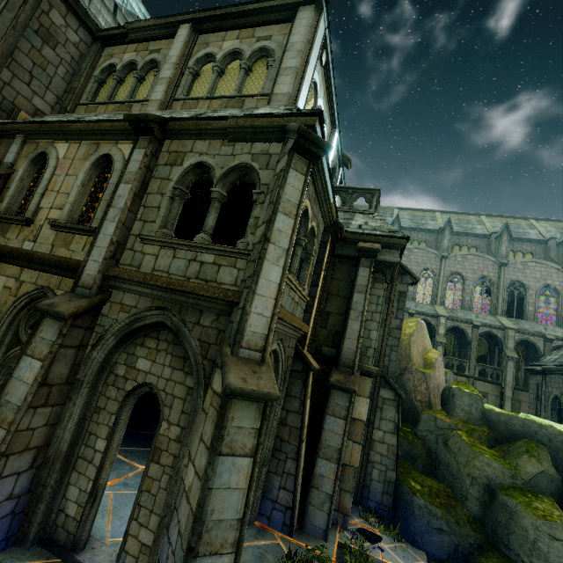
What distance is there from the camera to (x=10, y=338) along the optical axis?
616cm

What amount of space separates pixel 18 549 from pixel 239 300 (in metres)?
5.58

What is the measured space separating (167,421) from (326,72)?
11.5 metres

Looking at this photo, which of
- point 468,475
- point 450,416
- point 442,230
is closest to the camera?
point 468,475

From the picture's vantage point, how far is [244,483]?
12.3 ft

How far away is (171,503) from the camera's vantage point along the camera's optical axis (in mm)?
4305

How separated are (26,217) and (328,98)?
34.2ft

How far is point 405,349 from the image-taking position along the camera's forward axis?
13.3m

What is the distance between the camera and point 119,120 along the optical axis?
6.73 m

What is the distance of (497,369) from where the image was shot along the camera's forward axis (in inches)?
1069

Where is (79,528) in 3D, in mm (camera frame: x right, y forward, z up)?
(-3429, 4781, -4191)

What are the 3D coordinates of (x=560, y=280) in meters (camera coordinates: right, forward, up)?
(30.22, 30.45, 0.14)

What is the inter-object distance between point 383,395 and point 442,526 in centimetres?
354

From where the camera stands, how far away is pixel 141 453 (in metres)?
8.80

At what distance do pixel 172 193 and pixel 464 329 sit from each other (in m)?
32.2

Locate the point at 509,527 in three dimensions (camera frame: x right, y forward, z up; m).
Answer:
(5.81, 7.16, -6.25)

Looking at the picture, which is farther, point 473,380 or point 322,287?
point 473,380

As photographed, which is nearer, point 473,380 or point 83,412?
point 83,412

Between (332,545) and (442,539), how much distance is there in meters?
3.29

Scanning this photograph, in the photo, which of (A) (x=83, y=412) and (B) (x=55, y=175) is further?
(B) (x=55, y=175)

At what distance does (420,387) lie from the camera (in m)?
12.1

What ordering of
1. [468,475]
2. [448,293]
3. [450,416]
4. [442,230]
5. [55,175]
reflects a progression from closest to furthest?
[55,175] → [468,475] → [450,416] → [442,230] → [448,293]

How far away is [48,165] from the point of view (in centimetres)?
731
